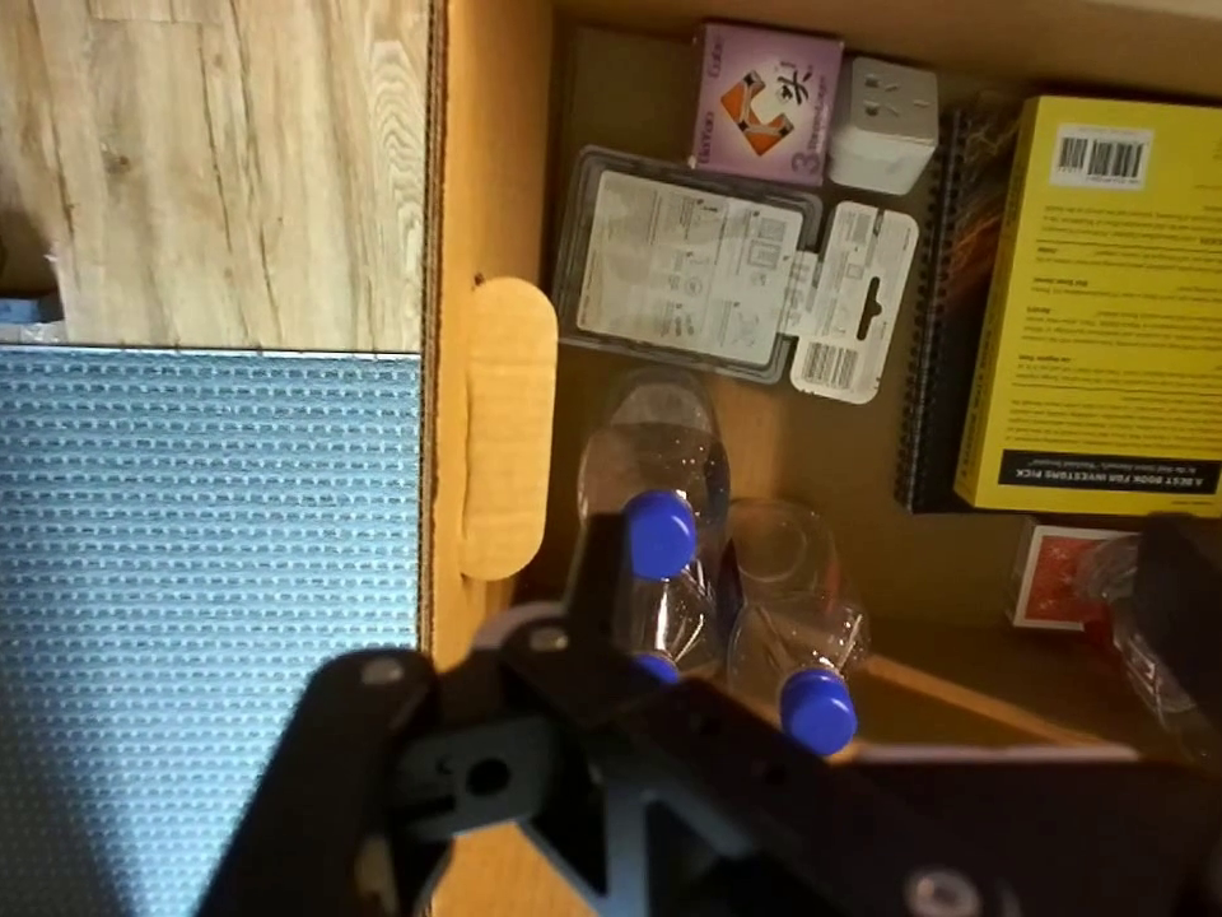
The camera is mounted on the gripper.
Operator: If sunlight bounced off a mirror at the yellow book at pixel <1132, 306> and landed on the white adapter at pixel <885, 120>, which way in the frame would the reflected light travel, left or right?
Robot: left
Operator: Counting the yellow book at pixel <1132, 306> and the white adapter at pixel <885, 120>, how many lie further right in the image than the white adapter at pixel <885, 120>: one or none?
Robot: one
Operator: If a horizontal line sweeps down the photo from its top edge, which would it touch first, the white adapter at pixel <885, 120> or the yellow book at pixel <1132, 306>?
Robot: the white adapter
